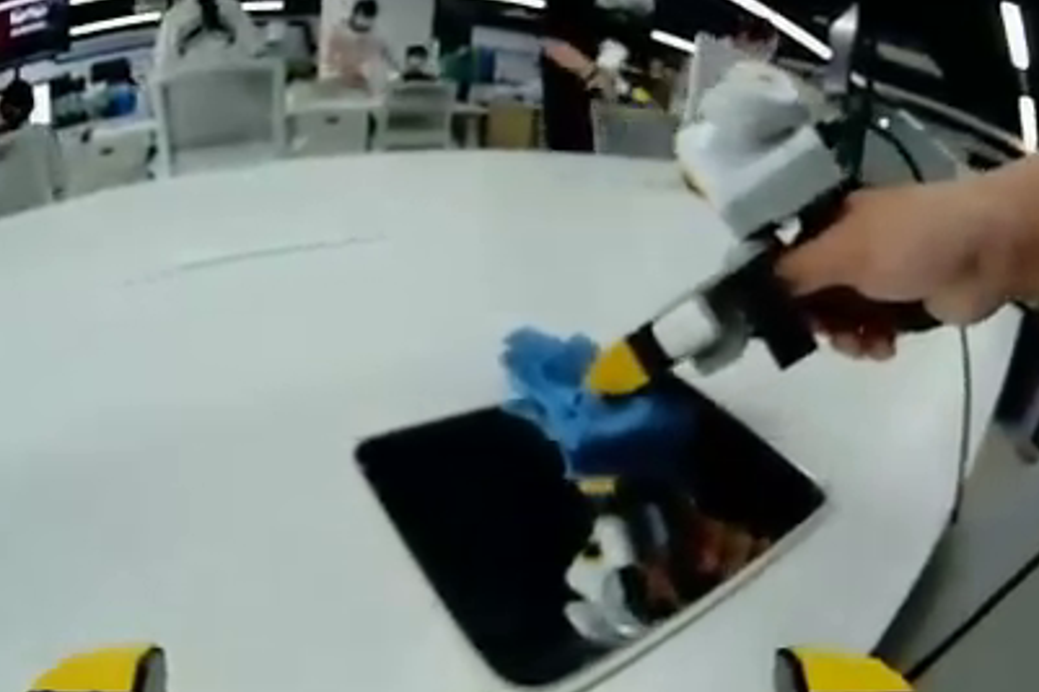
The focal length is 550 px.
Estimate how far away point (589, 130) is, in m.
1.567
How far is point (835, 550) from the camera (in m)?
0.237
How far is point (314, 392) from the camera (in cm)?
32.7
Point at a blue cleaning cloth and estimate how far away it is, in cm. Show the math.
Position in the image: (636, 436)
Edge pixels: (502, 353), (678, 473)
Apparent size = √((678 − 502)² + (473 − 353)²) = 213 px
Actual size ≈ 12.5 cm
Depth = focal length × actual size ÷ apparent size = 550 × 12.5 ÷ 213 = 32.3 cm
